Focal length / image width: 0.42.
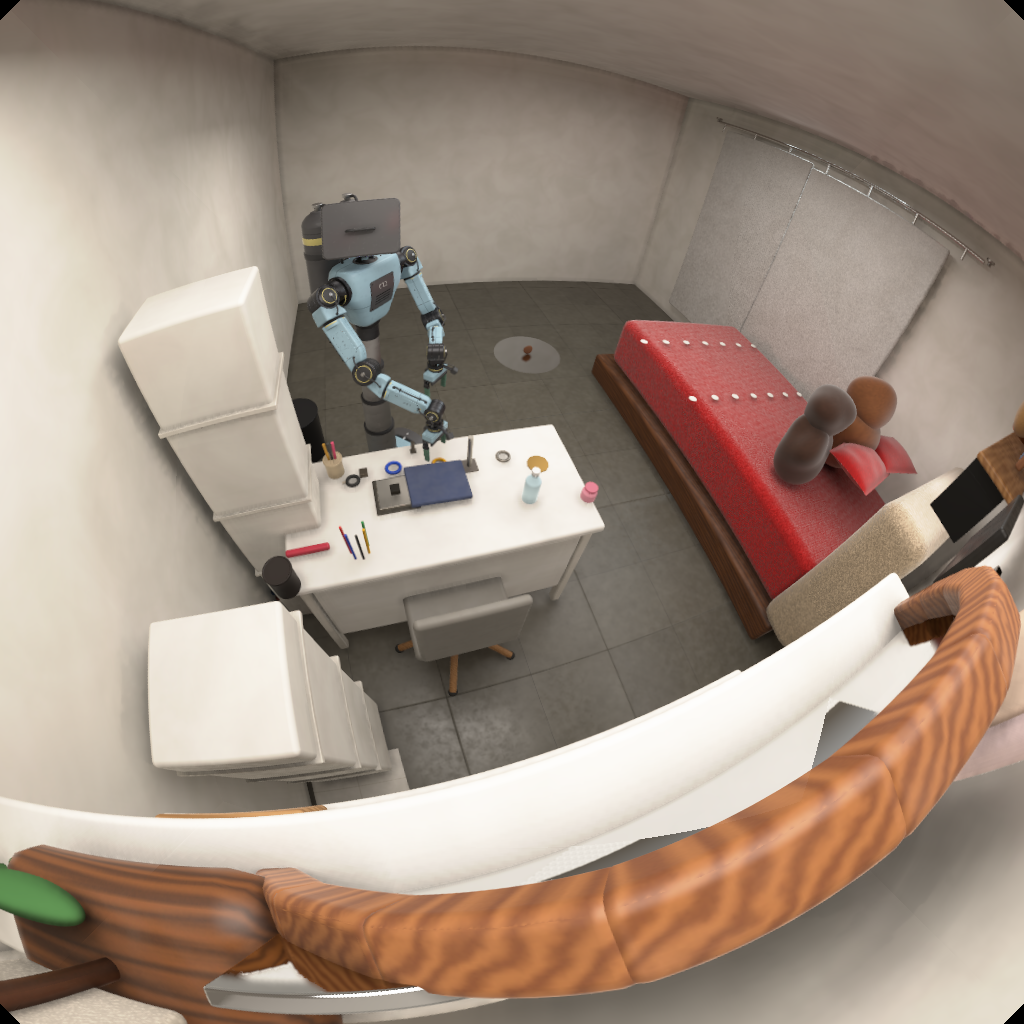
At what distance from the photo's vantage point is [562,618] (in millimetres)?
2306

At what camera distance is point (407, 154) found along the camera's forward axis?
3036 millimetres

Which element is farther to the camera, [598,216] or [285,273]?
[598,216]

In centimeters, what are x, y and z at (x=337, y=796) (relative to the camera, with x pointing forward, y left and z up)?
(159.9, 82.7, -134.8)

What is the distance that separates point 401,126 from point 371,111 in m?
0.339

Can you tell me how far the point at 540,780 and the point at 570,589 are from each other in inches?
87.01

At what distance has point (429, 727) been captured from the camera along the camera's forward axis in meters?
1.879

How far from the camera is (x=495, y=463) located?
185.7 centimetres

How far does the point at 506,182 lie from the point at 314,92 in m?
2.210

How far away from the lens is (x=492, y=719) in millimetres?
1942

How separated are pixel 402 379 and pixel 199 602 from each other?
2.572m

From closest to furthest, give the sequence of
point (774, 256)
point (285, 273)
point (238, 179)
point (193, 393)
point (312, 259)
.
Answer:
point (193, 393)
point (312, 259)
point (238, 179)
point (774, 256)
point (285, 273)

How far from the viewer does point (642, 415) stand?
10.097 feet

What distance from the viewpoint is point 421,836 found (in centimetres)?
21.3

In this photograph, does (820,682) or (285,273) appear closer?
(820,682)

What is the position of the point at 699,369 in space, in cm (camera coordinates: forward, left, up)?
(280.4, -136.9, 104.1)

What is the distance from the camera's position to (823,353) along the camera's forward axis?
2727 millimetres

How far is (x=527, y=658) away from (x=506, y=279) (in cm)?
432.9

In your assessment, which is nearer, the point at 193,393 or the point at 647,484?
the point at 193,393

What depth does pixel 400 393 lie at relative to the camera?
148.0 centimetres

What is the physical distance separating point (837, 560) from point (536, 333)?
333.5 cm

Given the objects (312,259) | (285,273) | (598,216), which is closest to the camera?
(312,259)

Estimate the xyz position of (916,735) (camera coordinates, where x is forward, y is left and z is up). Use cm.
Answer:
(7.2, -11.7, -6.5)
